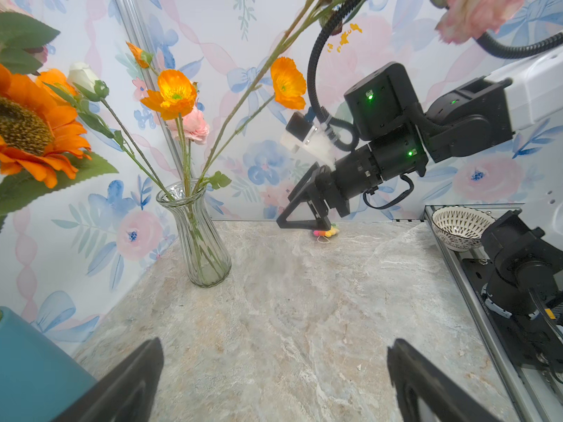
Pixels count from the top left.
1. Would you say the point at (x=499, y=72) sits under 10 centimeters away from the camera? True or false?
False.
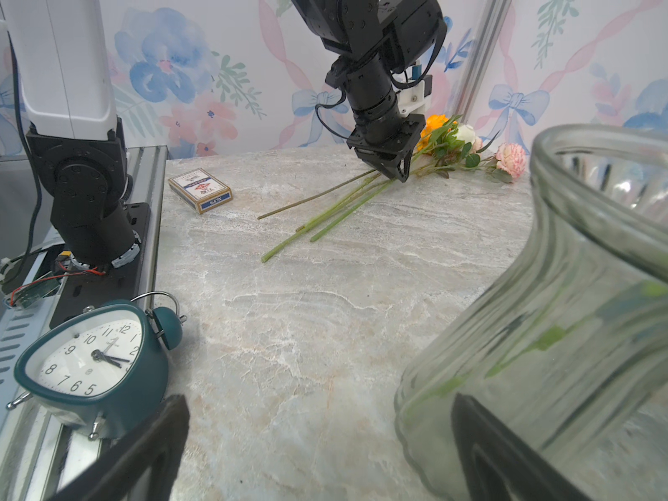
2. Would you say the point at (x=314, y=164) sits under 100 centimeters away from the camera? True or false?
True.
